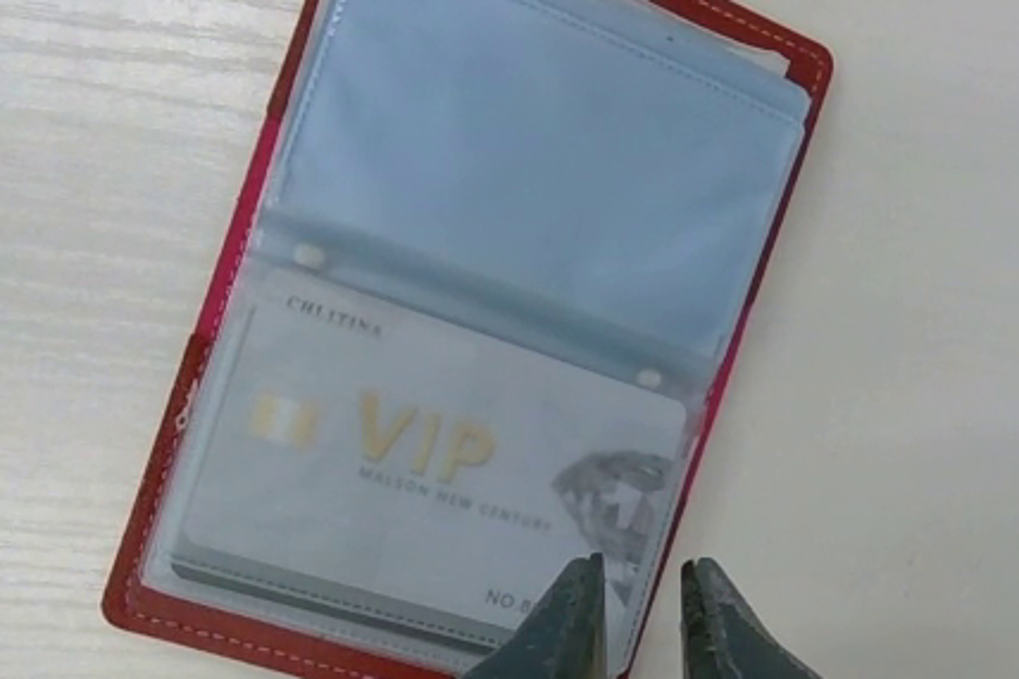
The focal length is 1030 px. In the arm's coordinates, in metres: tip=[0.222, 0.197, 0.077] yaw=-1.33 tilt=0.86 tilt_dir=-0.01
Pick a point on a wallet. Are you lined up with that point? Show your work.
Wallet: pixel (541, 113)
Where the gripper would land if it went straight down: (561, 525)
Error right in the image ≈ -0.004 m
Error up in the image ≈ 0.080 m
Image right, in the arm's axes = (cos(yaw), sin(yaw)) = (cos(-1.33), sin(-1.33)) = (0.238, -0.971)
Image up, in the arm's axes = (-sin(yaw), cos(yaw)) = (0.971, 0.238)
Move = error right × image right + error up × image up = -0.004 × (0.238, -0.971) + 0.080 × (0.971, 0.238) = (0.077, 0.023) m
Goal = tip + move = (0.222, 0.197) + (0.077, 0.023) = (0.299, 0.220) m
Length of the move = √(0.077² + 0.023²) = 0.080 m
Lined up (within 0.02 m)? 0.080 ≥ 0.02, so no
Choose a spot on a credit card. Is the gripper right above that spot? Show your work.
Credit card: pixel (429, 463)
Where the gripper would land if it went straight down: (561, 525)
Error right in the image ≈ -0.026 m
Error up in the image ≈ 0.013 m
Image right, in the arm's axes = (cos(yaw), sin(yaw)) = (cos(-1.33), sin(-1.33)) = (0.238, -0.971)
Image up, in the arm's axes = (-sin(yaw), cos(yaw)) = (0.971, 0.238)
Move = error right × image right + error up × image up = -0.026 × (0.238, -0.971) + 0.013 × (0.971, 0.238) = (0.006, 0.028) m
Goal = tip + move = (0.222, 0.197) + (0.006, 0.028) = (0.228, 0.225) m
Length of the move = √(0.006² + 0.028²) = 0.029 m
Lined up (within 0.02 m)? 0.029 ≥ 0.02, so no
